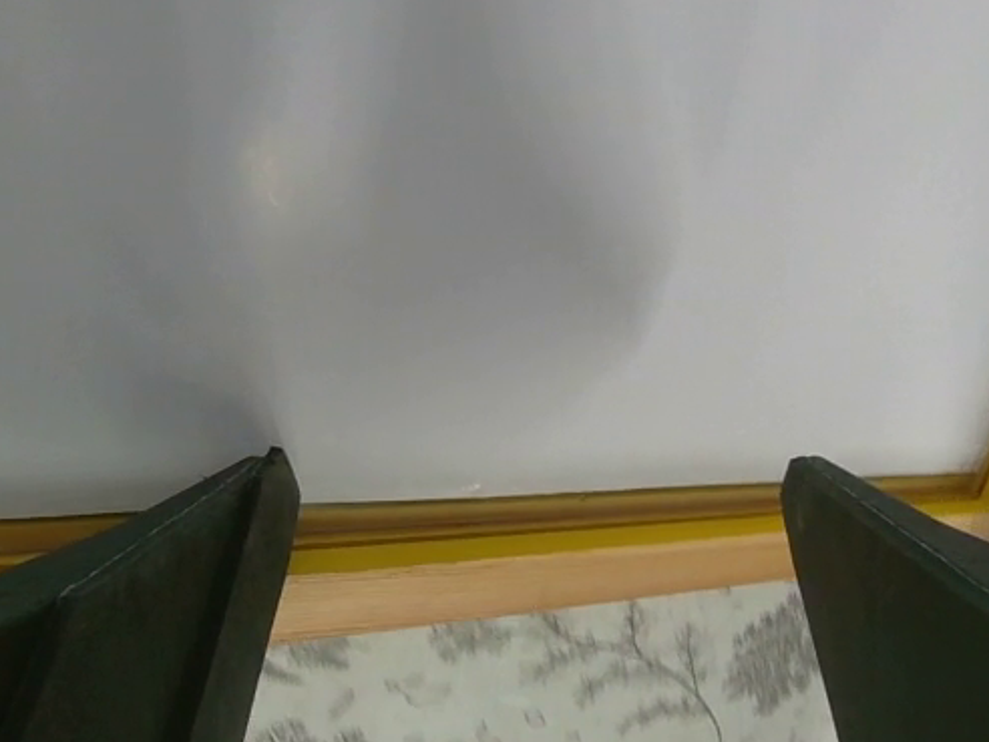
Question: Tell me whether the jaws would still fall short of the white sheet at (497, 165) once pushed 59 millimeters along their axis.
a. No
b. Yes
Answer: a

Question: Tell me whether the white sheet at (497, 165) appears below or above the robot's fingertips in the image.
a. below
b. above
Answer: b

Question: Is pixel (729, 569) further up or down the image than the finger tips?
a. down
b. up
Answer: a

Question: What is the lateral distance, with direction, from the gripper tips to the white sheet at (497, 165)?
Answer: left by 7 millimeters

